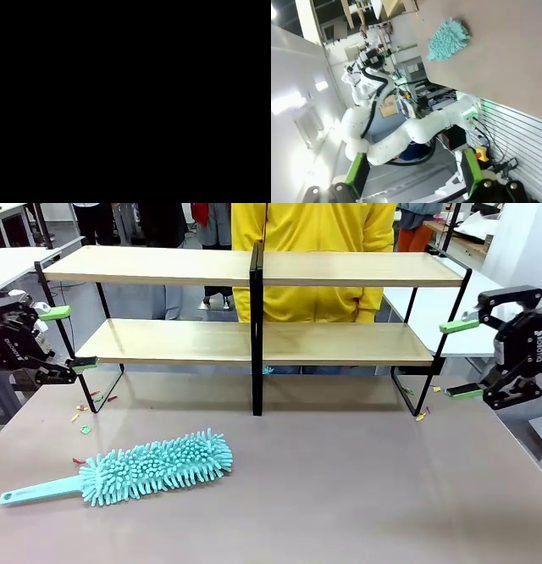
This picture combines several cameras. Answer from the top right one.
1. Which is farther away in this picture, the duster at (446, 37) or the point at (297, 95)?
the point at (297, 95)
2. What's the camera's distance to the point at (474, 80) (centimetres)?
approx. 54.7 centimetres
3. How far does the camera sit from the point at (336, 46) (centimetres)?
approx. 477.1 centimetres
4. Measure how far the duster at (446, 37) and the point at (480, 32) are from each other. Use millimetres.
approx. 127 millimetres
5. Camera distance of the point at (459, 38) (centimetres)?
approx. 47.8 centimetres
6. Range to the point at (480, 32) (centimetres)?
approx. 41.8 centimetres
